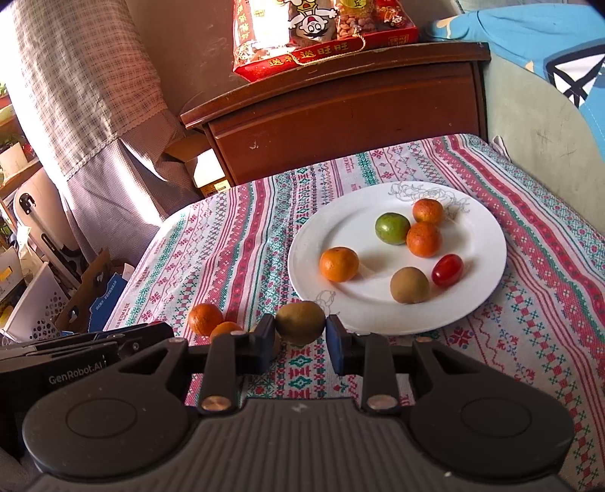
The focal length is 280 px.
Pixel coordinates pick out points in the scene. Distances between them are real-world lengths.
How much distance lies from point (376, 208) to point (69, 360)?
0.311 metres

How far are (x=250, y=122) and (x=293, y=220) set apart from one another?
190 mm

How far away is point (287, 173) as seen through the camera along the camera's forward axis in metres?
0.425

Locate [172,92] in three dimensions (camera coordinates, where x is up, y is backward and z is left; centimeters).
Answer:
(51.8, -72.7, 40.6)

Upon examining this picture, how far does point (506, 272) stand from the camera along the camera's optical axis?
0.190 m

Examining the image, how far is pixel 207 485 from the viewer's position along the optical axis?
0.033 metres

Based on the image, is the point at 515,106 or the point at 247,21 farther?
the point at 247,21

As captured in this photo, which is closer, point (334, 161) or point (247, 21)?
point (334, 161)

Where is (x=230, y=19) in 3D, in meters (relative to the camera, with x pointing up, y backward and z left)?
(0.680, -0.588, 0.198)

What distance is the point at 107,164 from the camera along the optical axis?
0.499 metres

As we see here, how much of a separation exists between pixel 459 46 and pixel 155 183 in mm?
646

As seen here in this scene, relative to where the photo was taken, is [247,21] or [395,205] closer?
[395,205]

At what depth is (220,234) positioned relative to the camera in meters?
0.390

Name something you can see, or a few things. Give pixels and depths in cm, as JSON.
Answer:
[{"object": "red tomato", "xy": [447, 269], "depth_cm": 19.4}, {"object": "green fruit", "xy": [392, 228], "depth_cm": 24.4}, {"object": "brown round fruit", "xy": [300, 323], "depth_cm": 13.3}, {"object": "white plate", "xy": [484, 242], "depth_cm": 21.1}]

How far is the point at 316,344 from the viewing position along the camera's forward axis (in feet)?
0.684

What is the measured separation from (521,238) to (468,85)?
276mm

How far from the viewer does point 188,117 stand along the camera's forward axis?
39.2 centimetres

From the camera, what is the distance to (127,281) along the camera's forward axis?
0.556 m
